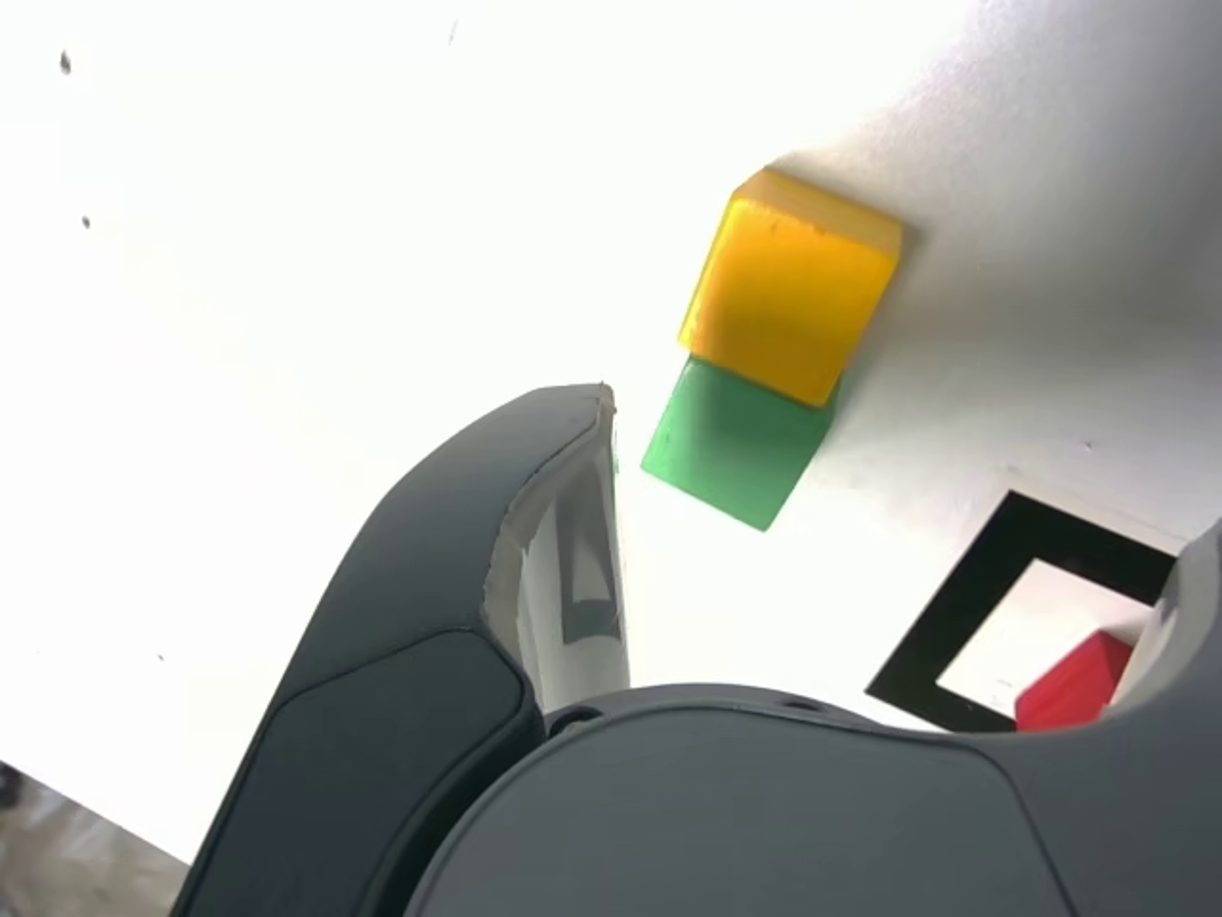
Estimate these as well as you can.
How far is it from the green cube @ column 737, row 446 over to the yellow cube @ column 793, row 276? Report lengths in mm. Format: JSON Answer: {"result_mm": 49}
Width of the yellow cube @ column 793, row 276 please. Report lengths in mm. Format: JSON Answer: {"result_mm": 40}
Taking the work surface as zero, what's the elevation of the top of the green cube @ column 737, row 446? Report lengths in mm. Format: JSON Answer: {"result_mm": 37}
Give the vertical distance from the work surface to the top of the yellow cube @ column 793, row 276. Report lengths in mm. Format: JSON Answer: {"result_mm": 40}
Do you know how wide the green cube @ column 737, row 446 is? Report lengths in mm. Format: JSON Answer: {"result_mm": 40}
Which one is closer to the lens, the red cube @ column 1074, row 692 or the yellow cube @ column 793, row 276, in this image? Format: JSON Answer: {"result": "yellow cube"}
